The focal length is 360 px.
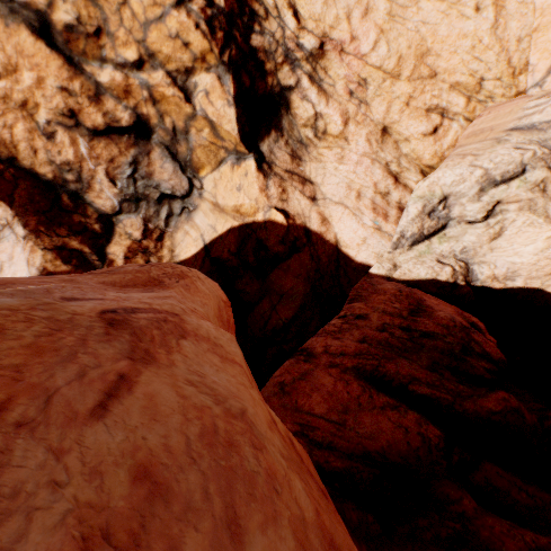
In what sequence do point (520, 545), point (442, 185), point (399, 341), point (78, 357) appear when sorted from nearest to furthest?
point (78, 357) → point (520, 545) → point (399, 341) → point (442, 185)

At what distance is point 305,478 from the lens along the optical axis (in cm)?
223

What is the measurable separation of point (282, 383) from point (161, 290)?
4830mm

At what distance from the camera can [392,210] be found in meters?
14.6

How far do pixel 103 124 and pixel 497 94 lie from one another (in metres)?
16.7

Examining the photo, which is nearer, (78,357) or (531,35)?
(78,357)

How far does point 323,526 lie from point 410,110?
16522mm

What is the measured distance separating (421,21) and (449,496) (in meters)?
17.1

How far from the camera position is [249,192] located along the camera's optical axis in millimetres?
14879

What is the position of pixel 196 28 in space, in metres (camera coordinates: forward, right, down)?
(12.58, -2.81, -8.82)

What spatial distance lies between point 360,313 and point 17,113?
15068 millimetres

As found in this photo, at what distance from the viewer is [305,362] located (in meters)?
9.95

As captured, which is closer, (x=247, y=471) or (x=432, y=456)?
(x=247, y=471)

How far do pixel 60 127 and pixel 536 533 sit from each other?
1900 cm

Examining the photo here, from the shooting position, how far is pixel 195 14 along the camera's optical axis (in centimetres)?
1229

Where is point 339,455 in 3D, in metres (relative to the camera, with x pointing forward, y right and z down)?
(7.69, 1.35, 3.77)

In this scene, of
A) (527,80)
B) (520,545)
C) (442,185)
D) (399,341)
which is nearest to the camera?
(520,545)

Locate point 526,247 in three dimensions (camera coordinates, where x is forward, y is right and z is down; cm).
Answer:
(1160, 813, -93)

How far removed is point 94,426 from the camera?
1599mm

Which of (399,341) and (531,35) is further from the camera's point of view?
(531,35)

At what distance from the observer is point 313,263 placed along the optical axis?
13843 mm

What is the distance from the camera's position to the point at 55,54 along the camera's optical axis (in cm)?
1294

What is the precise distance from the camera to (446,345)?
9.02 metres
